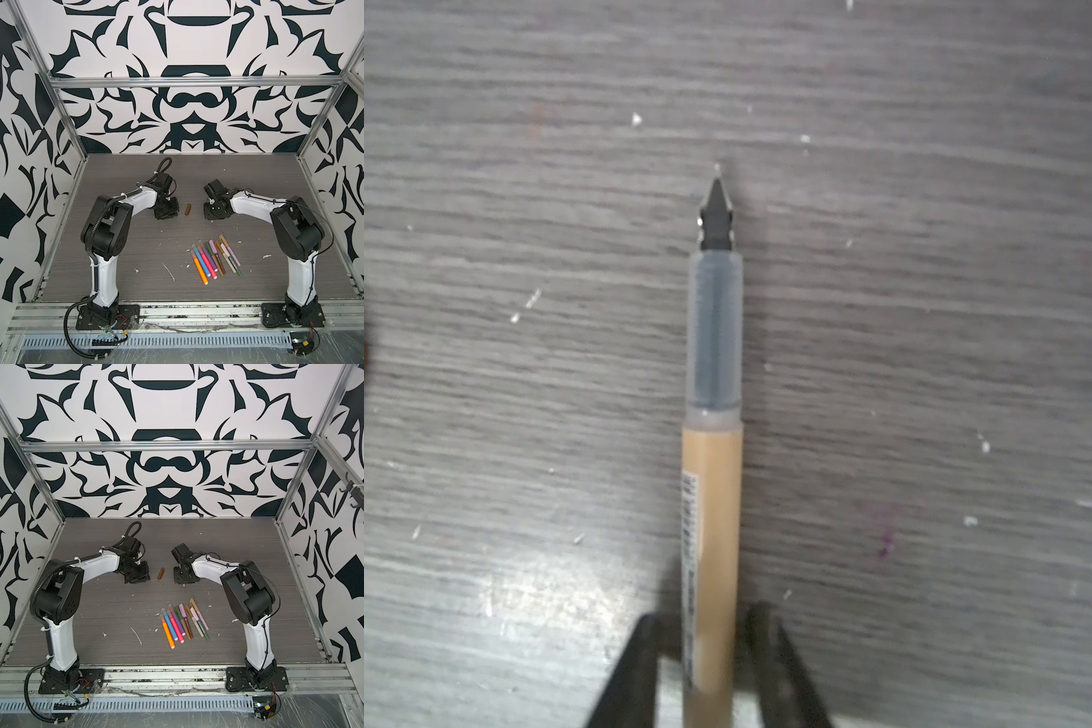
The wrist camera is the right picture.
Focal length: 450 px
How far is the uncapped tan pen at pixel (713,504) from where the picture was taken?
around 82mm
What is the Euclidean distance between the spot at (579,134) and the uncapped tan pen at pixel (713,504)?
around 74mm
Need depth of the spot at (372,204) from the camera.
around 95mm
Tell me the distance from the viewpoint to the spot at (579,134).
around 91mm
